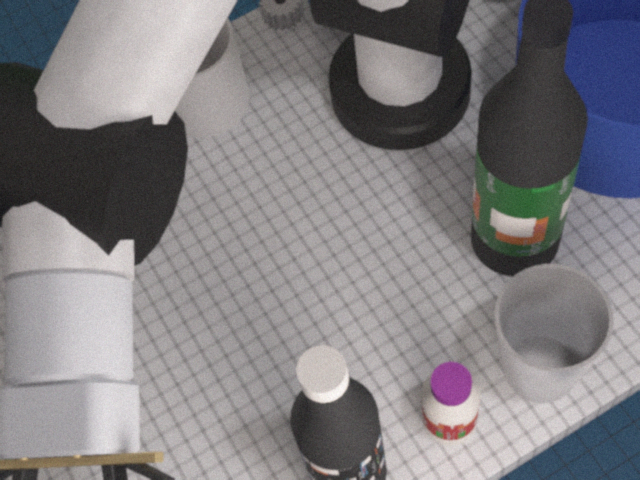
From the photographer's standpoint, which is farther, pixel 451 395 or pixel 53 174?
pixel 451 395

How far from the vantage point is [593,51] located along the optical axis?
99.6 cm

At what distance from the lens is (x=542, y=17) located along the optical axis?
0.65 m

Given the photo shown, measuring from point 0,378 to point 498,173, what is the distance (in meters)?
0.45

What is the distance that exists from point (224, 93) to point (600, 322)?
0.39m

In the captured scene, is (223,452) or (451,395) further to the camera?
(223,452)

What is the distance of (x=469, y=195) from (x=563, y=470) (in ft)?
2.86

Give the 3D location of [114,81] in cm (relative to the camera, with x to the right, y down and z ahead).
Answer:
(-11.2, -8.6, 58.4)

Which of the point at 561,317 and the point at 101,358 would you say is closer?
the point at 101,358

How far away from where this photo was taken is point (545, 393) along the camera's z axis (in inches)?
32.20

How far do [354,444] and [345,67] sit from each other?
1.319 ft

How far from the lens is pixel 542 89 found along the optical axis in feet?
2.29

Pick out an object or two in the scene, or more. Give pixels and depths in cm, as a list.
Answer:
- cup [550, 330]: 86.3 cm

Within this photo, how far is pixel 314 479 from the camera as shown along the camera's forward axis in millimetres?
780

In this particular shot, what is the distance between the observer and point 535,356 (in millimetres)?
866

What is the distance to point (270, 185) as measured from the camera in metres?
0.97

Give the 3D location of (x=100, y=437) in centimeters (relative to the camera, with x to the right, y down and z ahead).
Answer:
(-11.9, 10.7, 58.0)

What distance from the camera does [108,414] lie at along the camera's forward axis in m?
0.59
